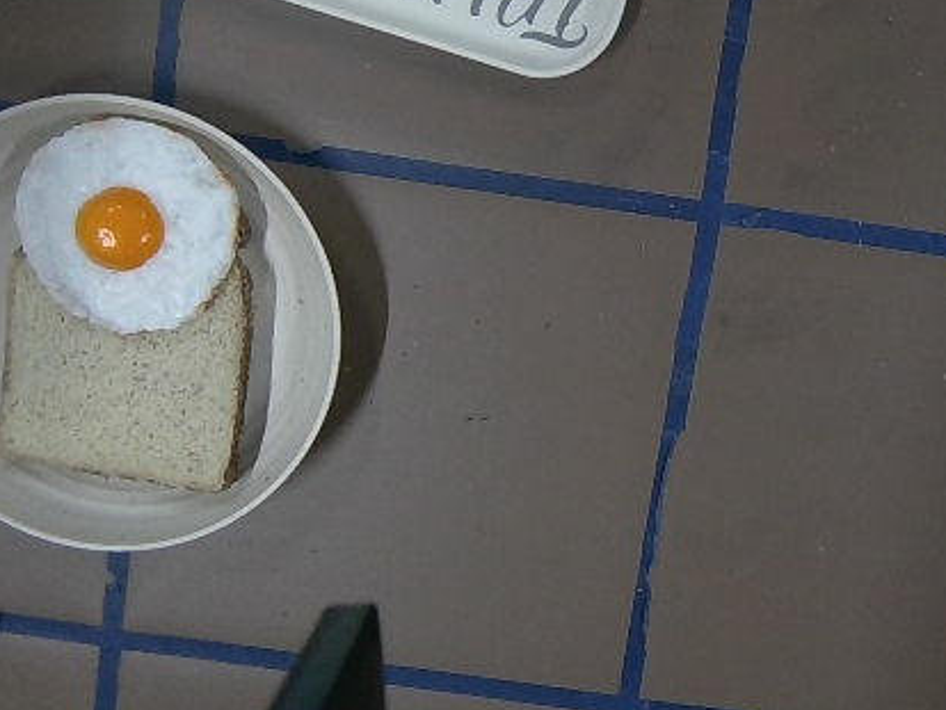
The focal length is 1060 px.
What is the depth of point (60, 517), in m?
0.469
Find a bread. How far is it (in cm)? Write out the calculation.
Location: (145, 405)
Opposite edges: (8, 351), (244, 377)
Apparent span = √((244 − 8)² + (377 − 351)²) = 237 px
Actual span ≈ 10.3 cm
Depth = focal length × actual span ÷ apparent span = 1060 × 10.3 ÷ 237 = 46.1 cm
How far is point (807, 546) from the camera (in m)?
0.493
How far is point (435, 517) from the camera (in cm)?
49.0
